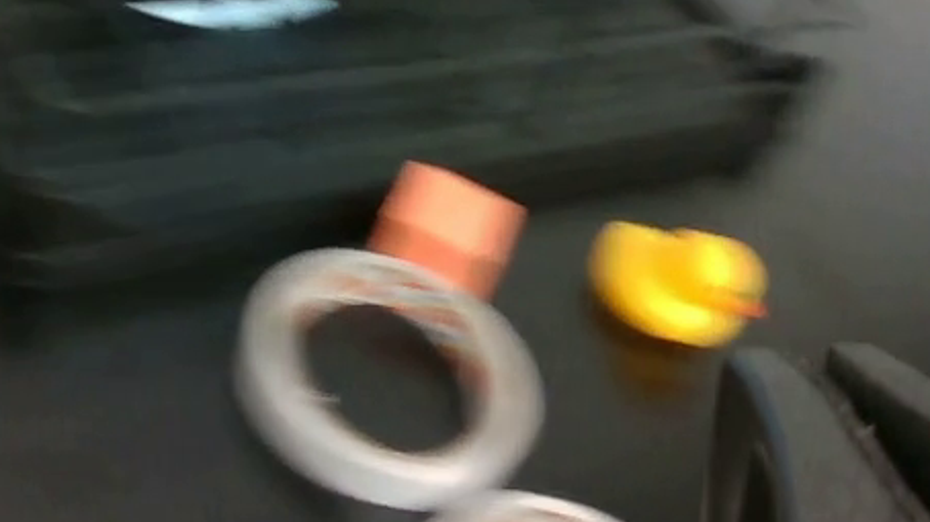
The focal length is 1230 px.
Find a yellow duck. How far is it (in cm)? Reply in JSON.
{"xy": [687, 285], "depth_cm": 50.5}
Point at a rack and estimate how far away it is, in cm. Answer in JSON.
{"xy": [545, 58], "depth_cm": 64.4}
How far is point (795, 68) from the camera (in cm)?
65.9
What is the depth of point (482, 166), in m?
0.545
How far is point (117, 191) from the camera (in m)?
0.469
